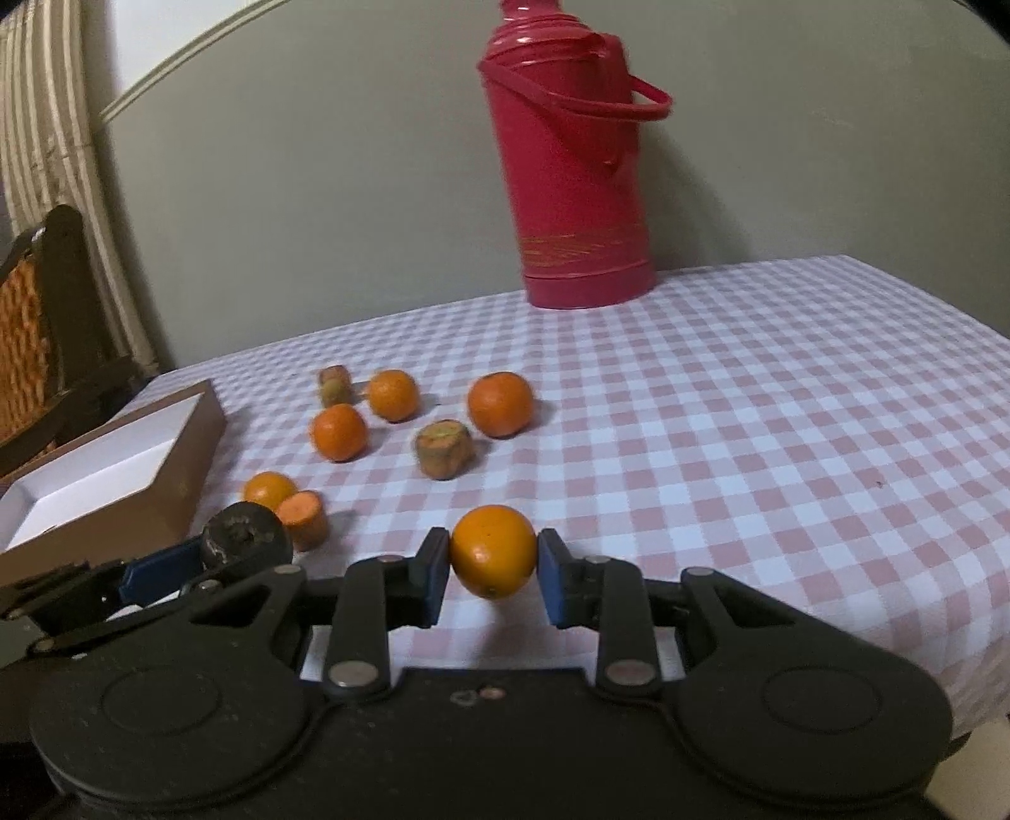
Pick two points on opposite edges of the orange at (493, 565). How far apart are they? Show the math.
Actual size ~ 2.9 cm
Opposite edges: (493, 504), (493, 600)
Size in the image = 600 - 504 = 96 px
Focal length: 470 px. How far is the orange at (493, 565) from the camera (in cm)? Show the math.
Distance from the camera = focal length * actual size / size in the image = 470 * 2.9 / 96 = 14.2 cm
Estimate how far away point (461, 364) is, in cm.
39.8
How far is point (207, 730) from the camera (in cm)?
3.9
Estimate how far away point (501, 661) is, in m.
0.149
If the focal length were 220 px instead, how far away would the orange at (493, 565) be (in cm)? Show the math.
Distance from the camera = focal length * actual size / size in the image = 220 * 2.9 / 96 = 6.6 cm
